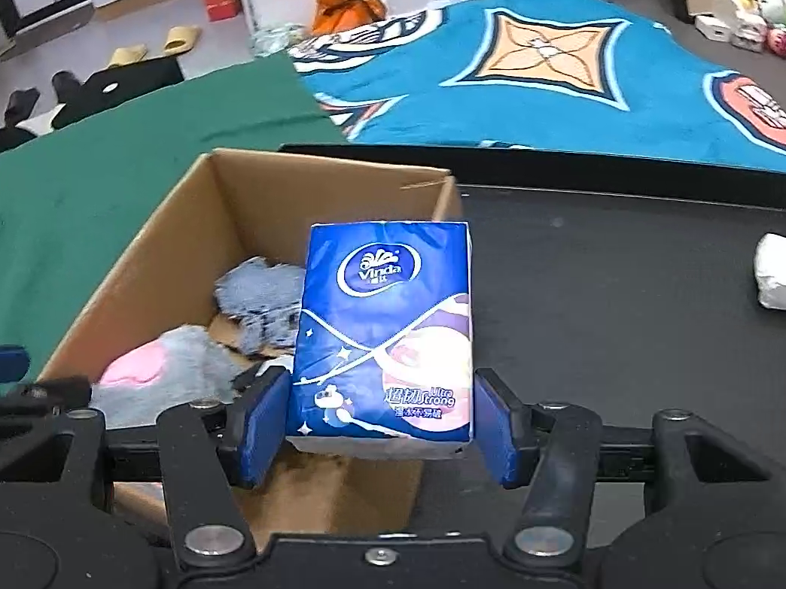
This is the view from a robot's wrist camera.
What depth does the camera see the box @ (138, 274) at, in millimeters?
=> It's 254 mm away.
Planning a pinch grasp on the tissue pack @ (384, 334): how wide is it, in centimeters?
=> Roughly 4.1 cm.
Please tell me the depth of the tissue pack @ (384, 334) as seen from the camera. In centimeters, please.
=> Roughly 12.9 cm from the viewpoint.
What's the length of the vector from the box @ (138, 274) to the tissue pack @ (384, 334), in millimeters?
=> It's about 172 mm.
